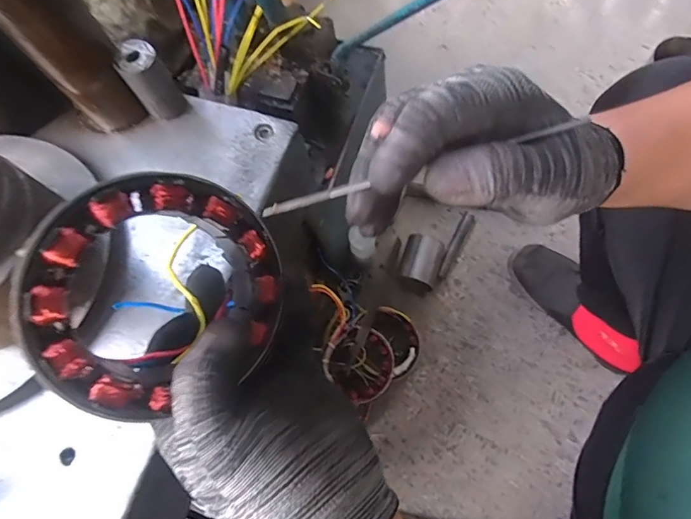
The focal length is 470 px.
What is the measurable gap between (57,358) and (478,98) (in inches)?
8.33

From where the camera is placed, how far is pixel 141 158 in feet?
1.592

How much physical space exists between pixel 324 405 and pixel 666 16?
126.4cm

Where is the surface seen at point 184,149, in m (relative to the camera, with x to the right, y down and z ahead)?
(-0.162, -0.112, 0.486)

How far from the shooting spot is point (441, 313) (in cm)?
83.9

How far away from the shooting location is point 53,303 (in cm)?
21.0

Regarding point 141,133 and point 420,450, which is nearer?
point 141,133

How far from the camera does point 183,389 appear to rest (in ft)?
0.699

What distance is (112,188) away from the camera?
0.220 m

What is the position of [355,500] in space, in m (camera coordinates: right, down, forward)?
(0.005, 0.112, 0.223)

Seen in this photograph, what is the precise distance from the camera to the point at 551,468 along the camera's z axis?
28.98 inches

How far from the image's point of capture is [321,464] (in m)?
0.222

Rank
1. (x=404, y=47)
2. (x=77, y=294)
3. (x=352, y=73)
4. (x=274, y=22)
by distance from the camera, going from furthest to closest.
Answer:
(x=404, y=47)
(x=352, y=73)
(x=274, y=22)
(x=77, y=294)

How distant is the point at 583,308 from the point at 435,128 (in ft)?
2.021

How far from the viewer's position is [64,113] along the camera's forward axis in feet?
1.659

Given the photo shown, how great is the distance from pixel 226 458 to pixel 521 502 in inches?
26.73

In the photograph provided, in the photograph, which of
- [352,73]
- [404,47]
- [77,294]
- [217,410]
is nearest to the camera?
[217,410]

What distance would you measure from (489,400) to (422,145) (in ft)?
2.223

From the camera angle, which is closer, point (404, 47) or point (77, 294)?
point (77, 294)

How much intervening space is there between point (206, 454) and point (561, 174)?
197mm

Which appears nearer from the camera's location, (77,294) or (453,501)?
(77,294)

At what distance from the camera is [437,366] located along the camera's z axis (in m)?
0.807

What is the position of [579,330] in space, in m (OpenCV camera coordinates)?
(0.379, 0.114, 0.741)
